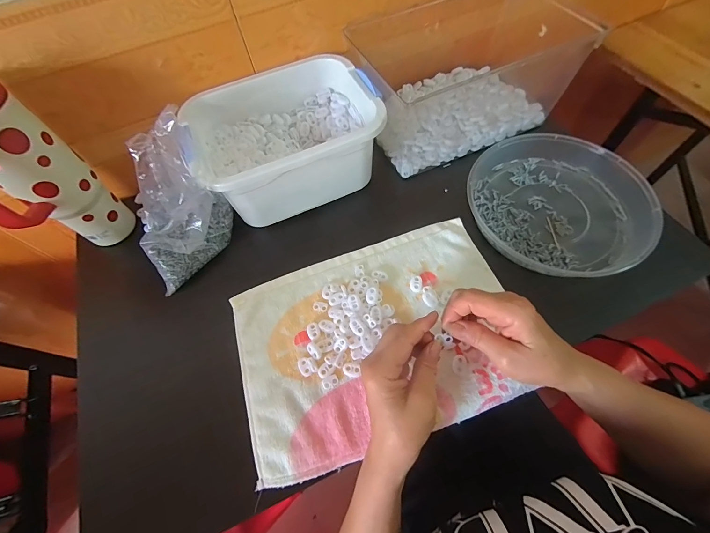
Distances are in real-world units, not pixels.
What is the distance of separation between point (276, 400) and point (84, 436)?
0.223 meters

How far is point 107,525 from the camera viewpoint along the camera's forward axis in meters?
0.335

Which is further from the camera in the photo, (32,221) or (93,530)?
(32,221)

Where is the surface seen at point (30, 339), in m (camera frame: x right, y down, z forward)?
(-0.758, 0.170, 0.731)

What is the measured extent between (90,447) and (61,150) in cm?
34.8

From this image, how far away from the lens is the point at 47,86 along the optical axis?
38.6cm

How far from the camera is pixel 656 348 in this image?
621 millimetres

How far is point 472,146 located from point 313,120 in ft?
0.850

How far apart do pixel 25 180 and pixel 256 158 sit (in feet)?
0.838

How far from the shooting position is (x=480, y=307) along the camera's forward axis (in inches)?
10.89

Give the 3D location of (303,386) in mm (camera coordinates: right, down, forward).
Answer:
(-59, 138, 359)

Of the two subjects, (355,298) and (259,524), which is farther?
(259,524)

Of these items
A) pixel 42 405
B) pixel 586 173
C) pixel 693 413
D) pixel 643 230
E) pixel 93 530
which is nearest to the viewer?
pixel 693 413

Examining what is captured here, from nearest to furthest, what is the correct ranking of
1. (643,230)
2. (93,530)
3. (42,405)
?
(93,530) → (643,230) → (42,405)

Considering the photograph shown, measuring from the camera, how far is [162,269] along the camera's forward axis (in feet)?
1.408

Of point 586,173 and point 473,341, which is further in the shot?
point 586,173

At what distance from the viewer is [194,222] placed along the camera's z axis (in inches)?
14.98

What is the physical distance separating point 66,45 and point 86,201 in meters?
0.178

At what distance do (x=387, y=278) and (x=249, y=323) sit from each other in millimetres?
186

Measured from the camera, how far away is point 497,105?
1.699ft

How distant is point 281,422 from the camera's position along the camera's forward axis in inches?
13.42

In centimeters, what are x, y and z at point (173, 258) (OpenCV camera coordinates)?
(-24.6, -1.1, 42.4)

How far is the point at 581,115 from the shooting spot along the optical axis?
106.7 cm
